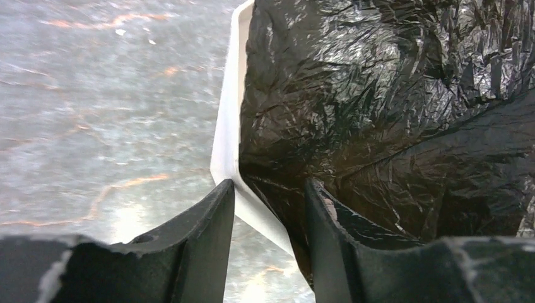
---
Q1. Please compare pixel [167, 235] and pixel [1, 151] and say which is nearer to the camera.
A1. Pixel [167, 235]

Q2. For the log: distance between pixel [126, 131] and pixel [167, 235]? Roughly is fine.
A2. Roughly 14 inches

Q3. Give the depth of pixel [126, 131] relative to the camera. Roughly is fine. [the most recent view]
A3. Roughly 15 inches

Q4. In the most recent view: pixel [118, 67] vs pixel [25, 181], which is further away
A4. Pixel [118, 67]

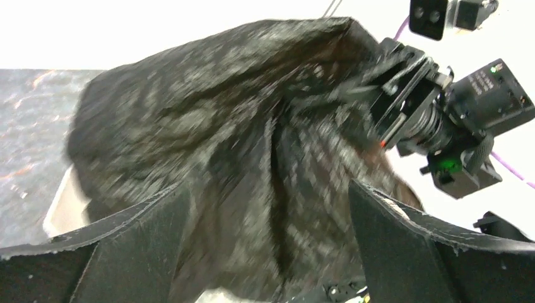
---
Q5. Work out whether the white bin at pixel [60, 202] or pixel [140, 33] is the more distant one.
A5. Pixel [140, 33]

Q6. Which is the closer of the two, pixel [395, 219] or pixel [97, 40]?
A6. Pixel [395, 219]

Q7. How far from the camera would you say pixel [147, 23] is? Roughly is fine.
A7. Roughly 27 inches

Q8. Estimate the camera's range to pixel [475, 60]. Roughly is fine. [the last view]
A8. Roughly 26 inches

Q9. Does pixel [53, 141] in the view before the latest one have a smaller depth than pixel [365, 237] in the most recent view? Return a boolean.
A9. False

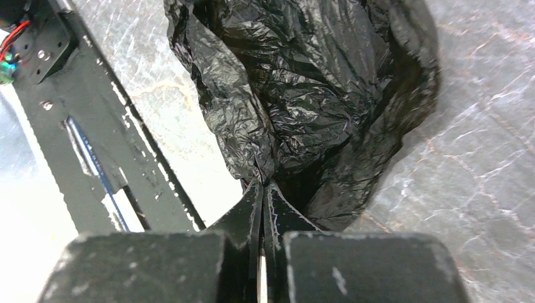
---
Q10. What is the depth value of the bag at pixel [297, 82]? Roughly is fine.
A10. Roughly 6 inches

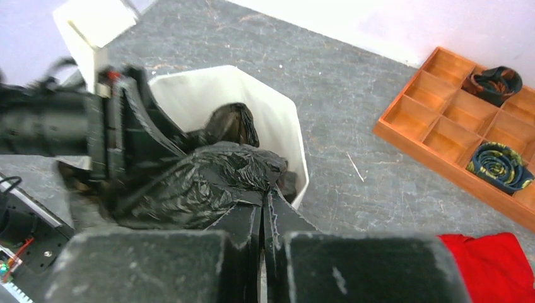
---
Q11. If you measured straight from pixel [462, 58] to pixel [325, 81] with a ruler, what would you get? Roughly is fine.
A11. Roughly 12 inches

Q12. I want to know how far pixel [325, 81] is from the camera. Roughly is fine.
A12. Roughly 26 inches

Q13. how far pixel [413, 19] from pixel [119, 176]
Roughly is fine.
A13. Roughly 26 inches

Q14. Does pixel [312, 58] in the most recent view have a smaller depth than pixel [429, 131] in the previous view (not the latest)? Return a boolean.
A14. False

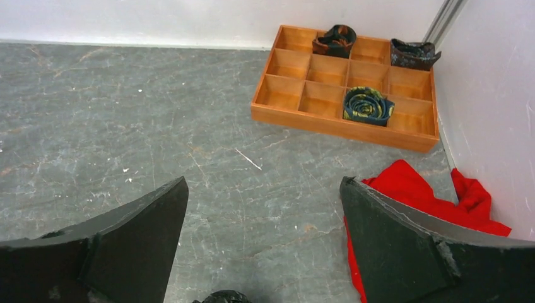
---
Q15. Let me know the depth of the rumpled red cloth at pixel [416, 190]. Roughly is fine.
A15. Roughly 18 inches

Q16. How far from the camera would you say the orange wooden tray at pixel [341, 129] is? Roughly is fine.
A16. Roughly 20 inches

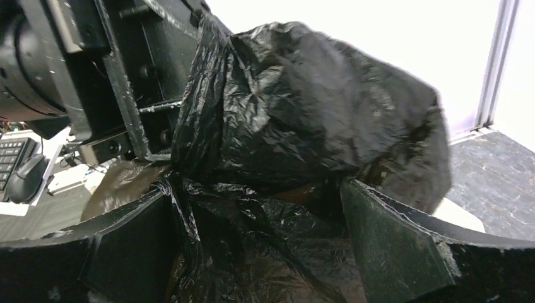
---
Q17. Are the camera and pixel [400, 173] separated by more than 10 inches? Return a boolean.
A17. False

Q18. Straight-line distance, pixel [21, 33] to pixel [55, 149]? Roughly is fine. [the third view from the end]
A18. Roughly 26 inches

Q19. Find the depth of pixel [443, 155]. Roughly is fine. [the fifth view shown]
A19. Roughly 20 inches

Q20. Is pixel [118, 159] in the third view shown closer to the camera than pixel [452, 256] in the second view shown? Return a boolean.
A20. False

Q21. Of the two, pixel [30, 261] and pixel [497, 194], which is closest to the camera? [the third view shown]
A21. Pixel [497, 194]

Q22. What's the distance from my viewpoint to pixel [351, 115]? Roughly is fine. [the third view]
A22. Roughly 6 inches

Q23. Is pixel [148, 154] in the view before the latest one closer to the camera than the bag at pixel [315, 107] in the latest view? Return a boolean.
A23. False

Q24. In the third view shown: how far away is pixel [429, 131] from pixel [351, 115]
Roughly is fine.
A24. Roughly 2 inches

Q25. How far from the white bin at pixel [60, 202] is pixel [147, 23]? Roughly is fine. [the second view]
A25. Roughly 23 inches

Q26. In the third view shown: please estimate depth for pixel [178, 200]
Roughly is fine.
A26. Roughly 9 inches

